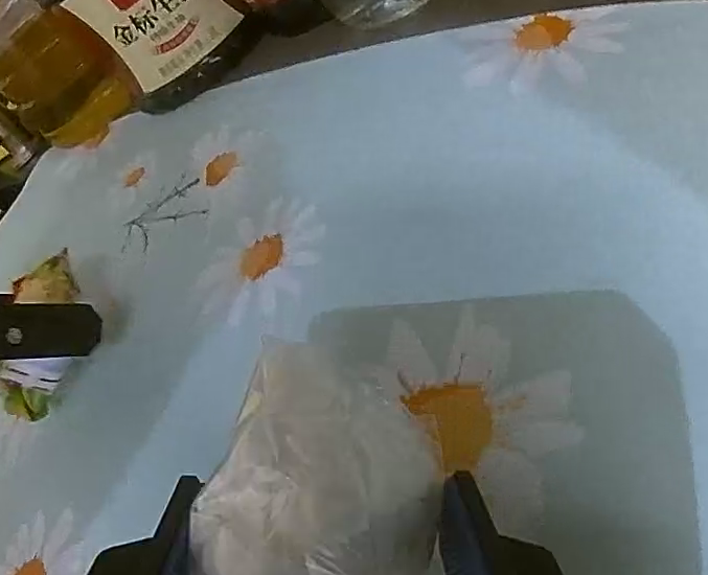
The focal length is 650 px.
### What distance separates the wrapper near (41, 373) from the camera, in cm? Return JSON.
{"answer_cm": 21.4}

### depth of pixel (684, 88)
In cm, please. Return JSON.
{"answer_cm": 17.2}

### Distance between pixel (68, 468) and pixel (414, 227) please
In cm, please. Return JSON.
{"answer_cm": 15.3}

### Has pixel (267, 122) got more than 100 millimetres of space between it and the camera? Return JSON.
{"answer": true}

